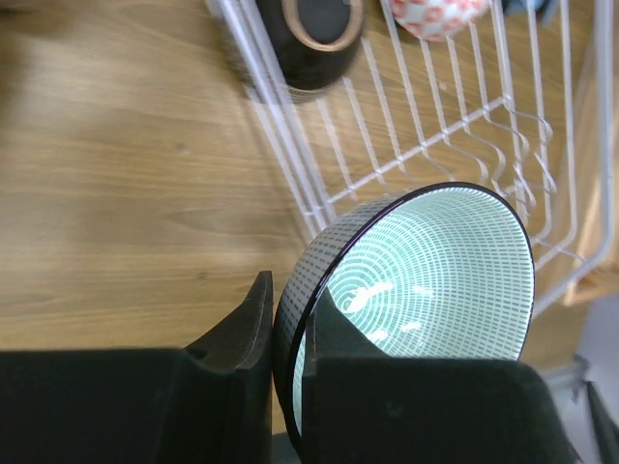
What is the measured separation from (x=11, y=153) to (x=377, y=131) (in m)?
0.301

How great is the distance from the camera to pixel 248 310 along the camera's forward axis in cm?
10.6

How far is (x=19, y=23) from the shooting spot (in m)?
0.237

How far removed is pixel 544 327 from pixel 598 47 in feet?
1.398

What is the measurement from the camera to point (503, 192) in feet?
1.580

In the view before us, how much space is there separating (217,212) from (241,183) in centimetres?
3.3

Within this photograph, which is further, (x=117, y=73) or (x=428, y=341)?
(x=117, y=73)

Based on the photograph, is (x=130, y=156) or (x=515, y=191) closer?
(x=130, y=156)

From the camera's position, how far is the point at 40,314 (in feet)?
0.943

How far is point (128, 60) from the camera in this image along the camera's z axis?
0.879 ft

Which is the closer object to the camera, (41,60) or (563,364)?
(41,60)

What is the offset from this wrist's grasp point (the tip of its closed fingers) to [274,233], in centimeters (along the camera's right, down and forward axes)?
(-2.9, -2.2, 21.0)

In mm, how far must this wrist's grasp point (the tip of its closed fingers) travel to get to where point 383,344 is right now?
57

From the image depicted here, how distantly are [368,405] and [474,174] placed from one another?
1.560 feet

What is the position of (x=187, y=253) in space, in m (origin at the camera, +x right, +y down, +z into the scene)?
(-0.108, 0.015, 0.326)

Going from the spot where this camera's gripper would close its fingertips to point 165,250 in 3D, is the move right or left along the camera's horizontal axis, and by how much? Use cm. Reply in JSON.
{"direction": "left", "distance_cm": 11.6}

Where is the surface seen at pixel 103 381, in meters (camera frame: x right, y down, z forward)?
(-0.018, 0.013, 0.032)

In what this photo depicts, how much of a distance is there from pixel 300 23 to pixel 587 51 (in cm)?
46.1

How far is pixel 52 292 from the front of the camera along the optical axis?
0.943ft

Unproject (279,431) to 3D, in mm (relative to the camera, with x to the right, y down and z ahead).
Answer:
(-38, 222, 429)

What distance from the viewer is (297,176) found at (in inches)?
13.90

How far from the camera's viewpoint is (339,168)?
0.371m

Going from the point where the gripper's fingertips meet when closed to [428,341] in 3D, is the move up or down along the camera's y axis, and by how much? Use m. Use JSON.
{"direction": "down", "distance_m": 0.029}

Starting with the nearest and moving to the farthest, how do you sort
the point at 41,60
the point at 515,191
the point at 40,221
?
the point at 41,60
the point at 40,221
the point at 515,191

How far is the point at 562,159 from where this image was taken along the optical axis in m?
0.529

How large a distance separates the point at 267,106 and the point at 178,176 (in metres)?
0.094

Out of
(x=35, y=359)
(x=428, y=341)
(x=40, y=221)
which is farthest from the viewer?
(x=40, y=221)
